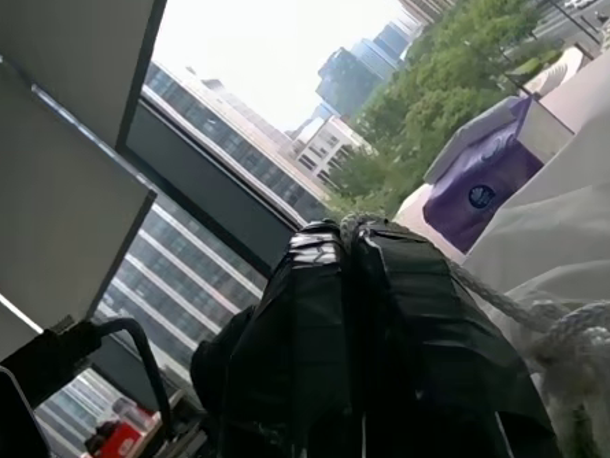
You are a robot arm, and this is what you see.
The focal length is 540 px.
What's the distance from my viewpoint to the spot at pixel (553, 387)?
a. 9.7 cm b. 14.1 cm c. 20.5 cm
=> a. 9.7 cm
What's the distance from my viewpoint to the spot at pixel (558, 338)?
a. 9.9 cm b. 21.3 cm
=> a. 9.9 cm
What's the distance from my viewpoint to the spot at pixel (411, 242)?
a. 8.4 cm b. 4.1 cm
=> a. 8.4 cm
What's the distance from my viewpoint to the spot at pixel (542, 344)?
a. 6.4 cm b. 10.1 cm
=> b. 10.1 cm
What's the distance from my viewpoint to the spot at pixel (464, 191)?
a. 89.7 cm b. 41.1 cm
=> b. 41.1 cm
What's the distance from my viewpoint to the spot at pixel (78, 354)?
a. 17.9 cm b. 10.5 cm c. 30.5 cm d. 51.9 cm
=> a. 17.9 cm
